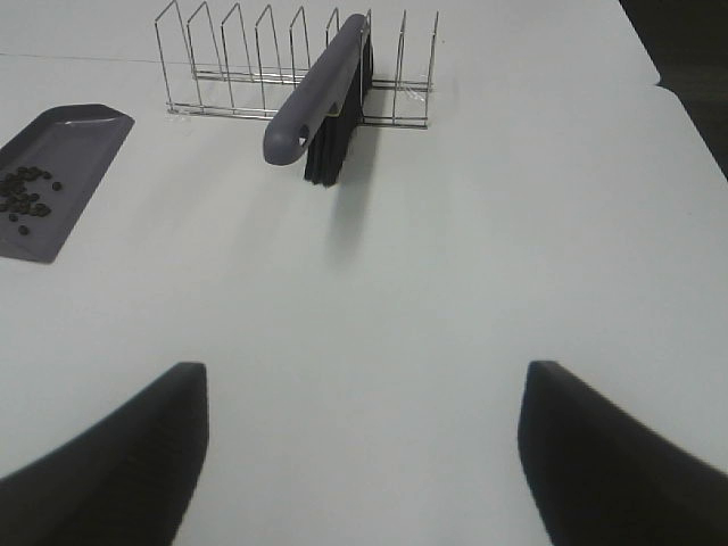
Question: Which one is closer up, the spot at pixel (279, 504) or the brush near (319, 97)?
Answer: The spot at pixel (279, 504) is the nearer one.

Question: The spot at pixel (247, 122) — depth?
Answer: It's 65.3 cm away.

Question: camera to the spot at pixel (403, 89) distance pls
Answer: 70.5 cm.

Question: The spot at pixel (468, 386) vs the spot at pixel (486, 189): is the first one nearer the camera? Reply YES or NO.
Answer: YES

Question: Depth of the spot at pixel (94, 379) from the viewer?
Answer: Estimated at 42.3 cm.

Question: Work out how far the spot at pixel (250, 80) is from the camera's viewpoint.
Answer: 71.8 cm.

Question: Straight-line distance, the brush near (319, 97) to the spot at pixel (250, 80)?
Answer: Best guess: 29.3 cm.

